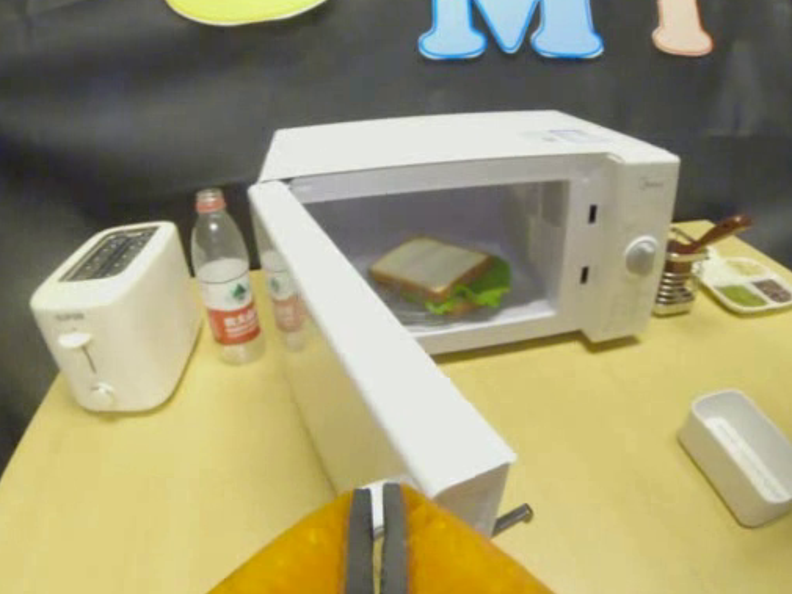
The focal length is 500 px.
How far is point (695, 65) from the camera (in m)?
0.820
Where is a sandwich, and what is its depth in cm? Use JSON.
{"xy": [441, 275], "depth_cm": 61.4}
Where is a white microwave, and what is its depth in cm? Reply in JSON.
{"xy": [406, 176], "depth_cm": 46.2}
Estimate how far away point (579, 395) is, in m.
0.512
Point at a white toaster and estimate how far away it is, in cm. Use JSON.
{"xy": [113, 306], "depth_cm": 44.8}
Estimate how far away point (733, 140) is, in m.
0.884
